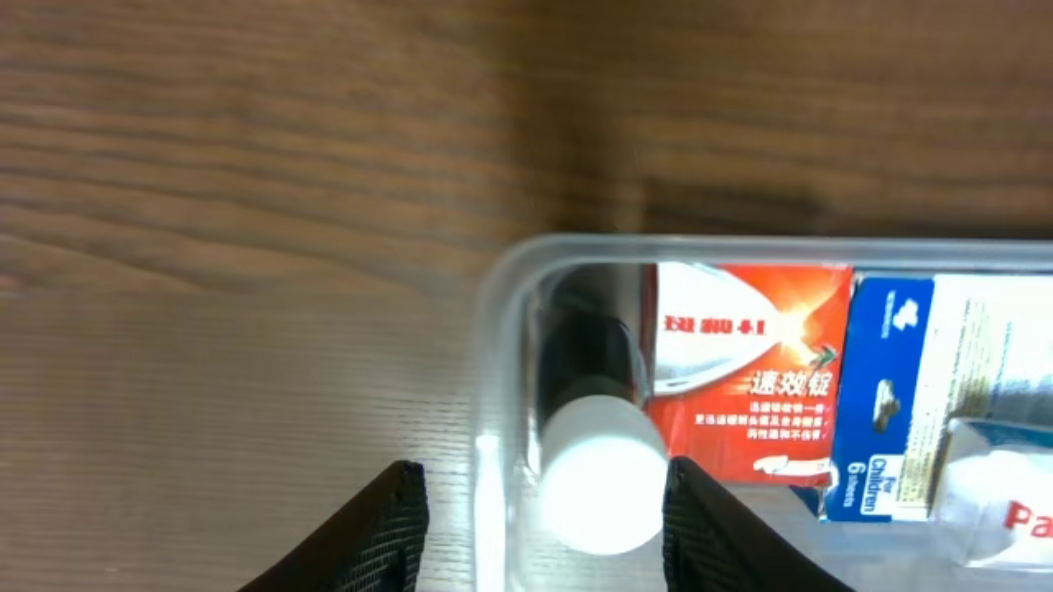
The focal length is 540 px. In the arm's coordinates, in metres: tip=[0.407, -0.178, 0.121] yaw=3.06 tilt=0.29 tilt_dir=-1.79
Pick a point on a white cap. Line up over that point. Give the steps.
White cap: at (604, 461)
Spot straight below the gripper: (515, 325)
Offset right in the image ≈ 0.019 m
Offset up in the image ≈ -0.007 m
Image right, in the arm's axes = (cos(yaw), sin(yaw)) = (cos(3.06), sin(3.06)) = (-0.997, 0.082)
Image up, in the arm's axes = (-sin(yaw), cos(yaw)) = (-0.082, -0.997)
Move = offset right × image right + offset up × image up = 0.019 × (-0.997, 0.082) + (-0.007) × (-0.082, -0.997) = (-0.018, 0.009) m
New position = tip + move = (0.407, -0.178) + (-0.018, 0.009) = (0.389, -0.169) m
Length of the move = √((-0.018)² + 0.009²) = 0.02012 m
Lined up to begin with (within 0.02 m)? 0.02012 ≥ 0.02, so no
